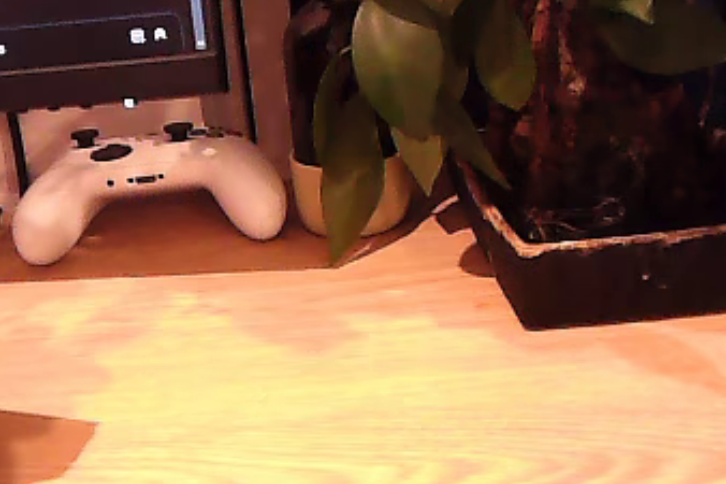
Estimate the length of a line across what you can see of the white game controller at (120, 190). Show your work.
Actual span ~ 14.9 cm
Opposite edges: (20, 201), (277, 173)
Span in the image = sqrt((277 - 20)**2 + (201 - 173)**2) = 259 px
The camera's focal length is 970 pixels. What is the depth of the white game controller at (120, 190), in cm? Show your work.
Depth = focal length * actual span / span in the image = 970 * 14.9 / 259 = 55.8 cm
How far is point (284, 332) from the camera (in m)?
0.467
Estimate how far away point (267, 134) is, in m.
0.572
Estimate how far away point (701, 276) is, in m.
0.423
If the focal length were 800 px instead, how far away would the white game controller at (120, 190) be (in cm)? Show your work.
Depth = focal length * actual span / span in the image = 800 * 14.9 / 259 = 46.0 cm
